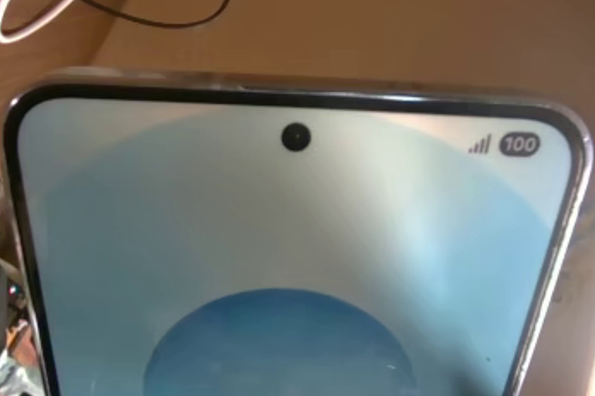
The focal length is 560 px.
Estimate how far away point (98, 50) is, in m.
0.861
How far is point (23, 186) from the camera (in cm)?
7.3
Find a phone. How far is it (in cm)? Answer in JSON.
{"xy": [296, 238], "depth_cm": 7.5}
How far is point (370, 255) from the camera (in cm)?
7.6
